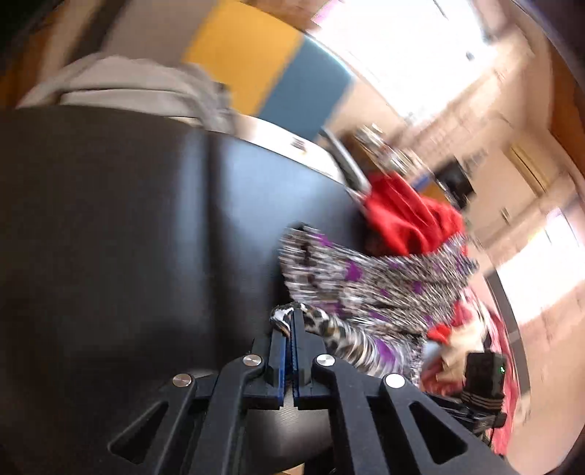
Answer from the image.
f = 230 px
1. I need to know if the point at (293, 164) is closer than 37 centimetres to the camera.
No.
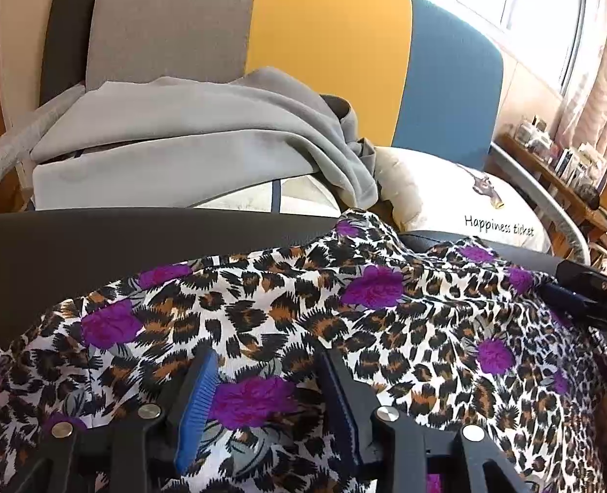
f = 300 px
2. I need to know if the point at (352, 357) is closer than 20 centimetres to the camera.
Yes.
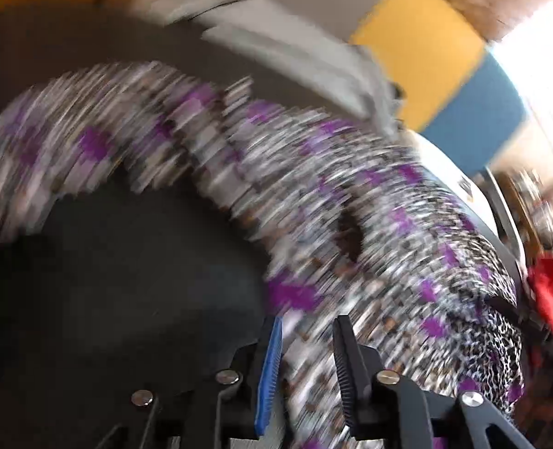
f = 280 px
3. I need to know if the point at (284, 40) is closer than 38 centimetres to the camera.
No.
